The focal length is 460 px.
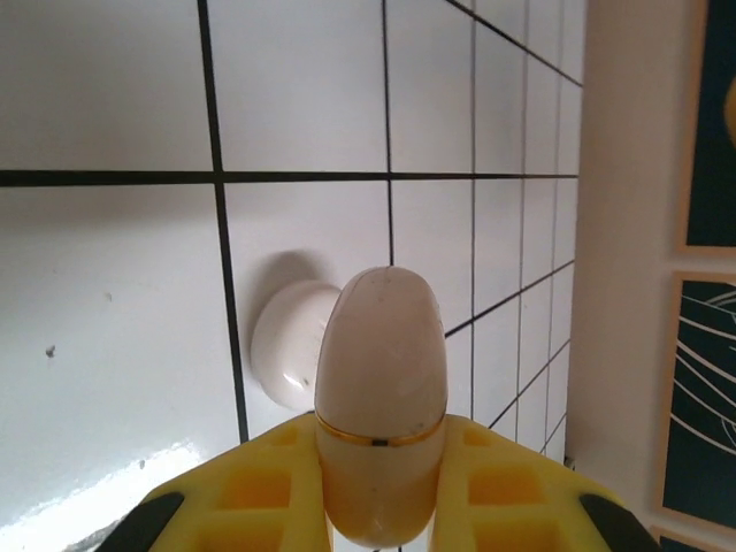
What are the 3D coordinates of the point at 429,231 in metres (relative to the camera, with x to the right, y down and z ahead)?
(0.037, -0.027, 0.265)

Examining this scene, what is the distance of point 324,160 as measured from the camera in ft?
0.625

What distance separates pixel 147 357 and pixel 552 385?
1.593 feet

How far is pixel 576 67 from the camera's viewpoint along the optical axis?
1.602ft

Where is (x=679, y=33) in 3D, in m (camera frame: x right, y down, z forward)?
(0.352, -0.275, 0.507)

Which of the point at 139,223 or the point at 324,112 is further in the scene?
the point at 324,112

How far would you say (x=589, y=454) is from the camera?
0.646m

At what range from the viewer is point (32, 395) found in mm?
113

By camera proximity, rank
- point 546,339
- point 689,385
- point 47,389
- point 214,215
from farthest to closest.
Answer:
1. point 689,385
2. point 546,339
3. point 214,215
4. point 47,389

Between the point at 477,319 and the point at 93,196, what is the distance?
0.874ft

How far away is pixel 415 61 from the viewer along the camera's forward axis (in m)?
0.238

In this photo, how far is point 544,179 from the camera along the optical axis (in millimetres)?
431

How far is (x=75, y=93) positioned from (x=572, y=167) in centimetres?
50.4

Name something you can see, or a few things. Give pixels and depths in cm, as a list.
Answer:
- pale case (383,380): 6.9 cm

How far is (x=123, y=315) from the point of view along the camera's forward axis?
0.130 meters

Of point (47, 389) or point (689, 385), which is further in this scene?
point (689, 385)

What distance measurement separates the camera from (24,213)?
10.9 cm

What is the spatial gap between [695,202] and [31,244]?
0.630m
